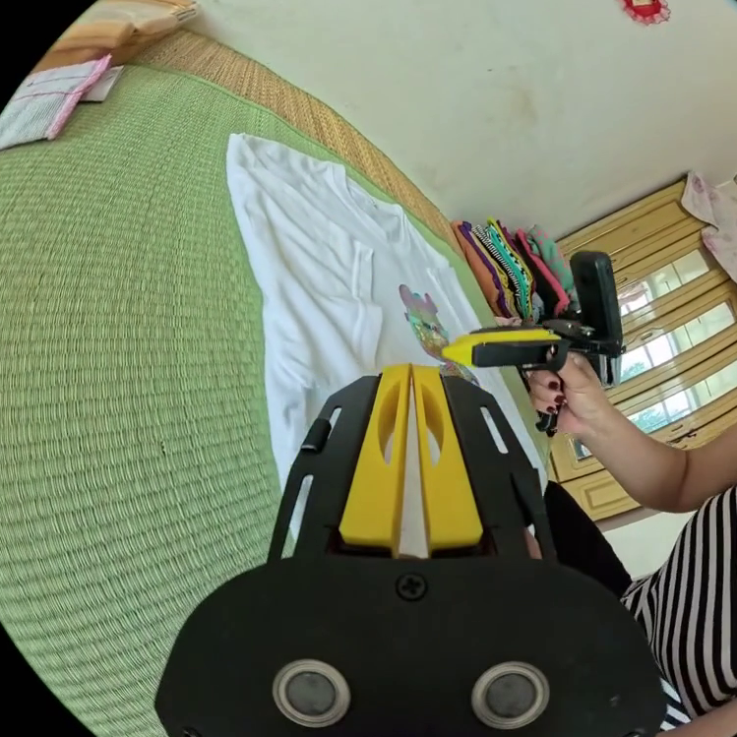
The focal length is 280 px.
From the look of it, point (265, 374) is 7.1 in from the camera.
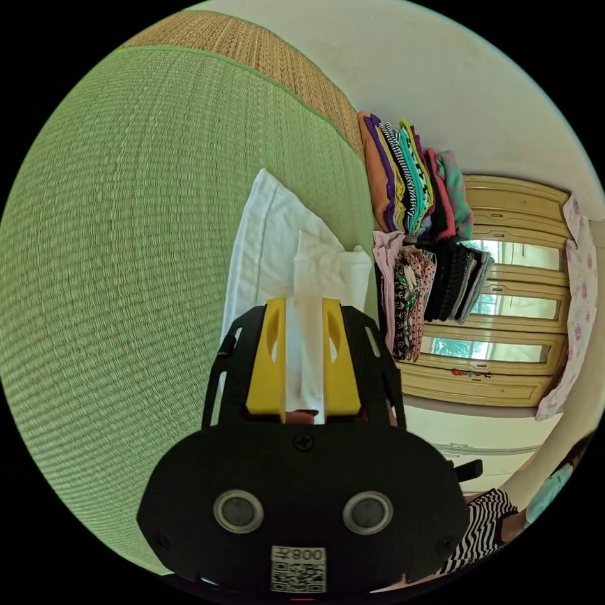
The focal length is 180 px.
From the look of it, point (420, 335) is 22.1 in from the camera.
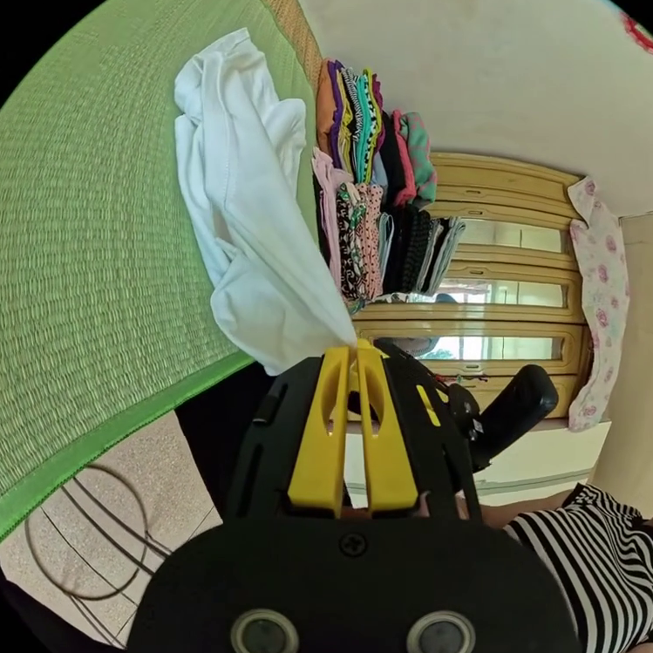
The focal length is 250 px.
From the look of it, point (526, 343) is 52.5 in from the camera.
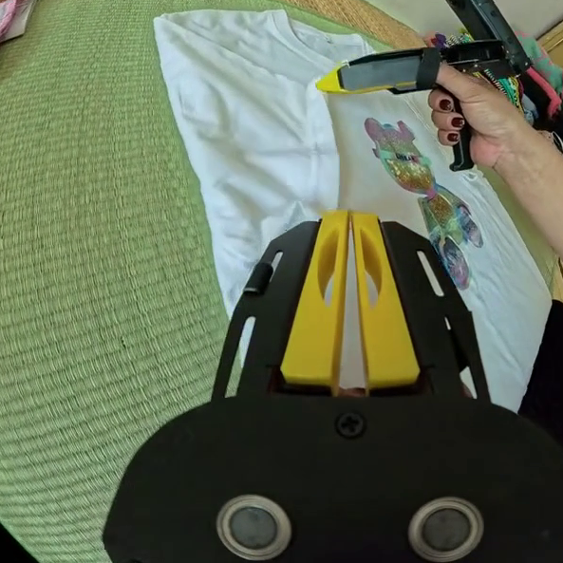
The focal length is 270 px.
From the look of it, point (133, 192) is 6.8 in from the camera.
